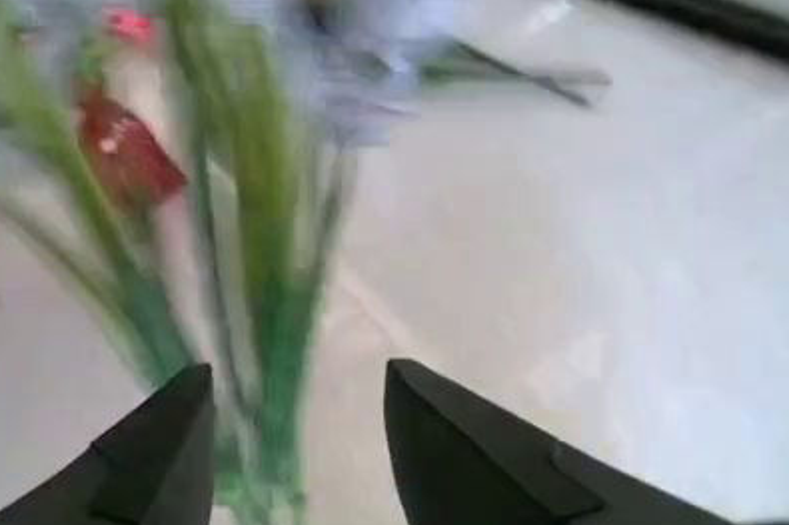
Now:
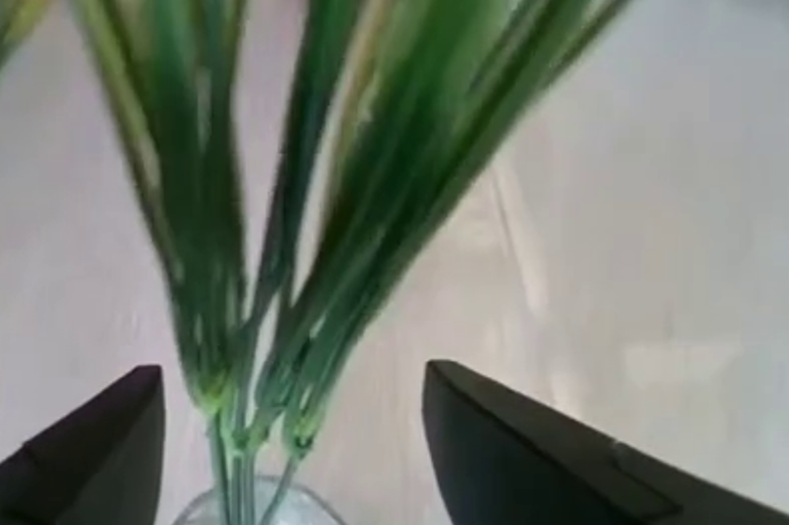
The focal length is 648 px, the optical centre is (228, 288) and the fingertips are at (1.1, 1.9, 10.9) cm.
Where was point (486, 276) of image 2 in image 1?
[375, 364]
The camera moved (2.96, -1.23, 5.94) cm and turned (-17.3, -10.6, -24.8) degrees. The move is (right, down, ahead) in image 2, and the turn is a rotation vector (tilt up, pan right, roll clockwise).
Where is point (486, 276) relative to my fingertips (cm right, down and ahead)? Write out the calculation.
In image 1: (375, 364)
Lens distortion: small
Without the rotation = (375, 364) rotated by (17.3, 10.6, 24.8) degrees = (498, 256)
Parallax in y = 256 - 276 = -20 px
Pixels from centre = 256 - 288 = -32 px
Depth = (focal length * move down - pixels from centre * move ahead) / parallax = (648 * (-1.23) - (-32) * 5.94) / (-20) = (-797.04 - (-190.08)) / (-20) = -606.96 / (-20) = 30.3 cm
Right of the camera = (x - centre x) * depth / focal length = (486 - 228) * 30.3 / 648 = 12.1 cm
Down from the camera = (y - centre y) * depth / focal length = (276 - 288) * 30.3 / 648 = -0.6 cm
Offset = (right, down, depth) - fingertips = (12.1, -0.6, 30.3) - (1.1, 1.9, 10.9) = (11.0, -2.5, 19.4) cm
Between the fingers? no
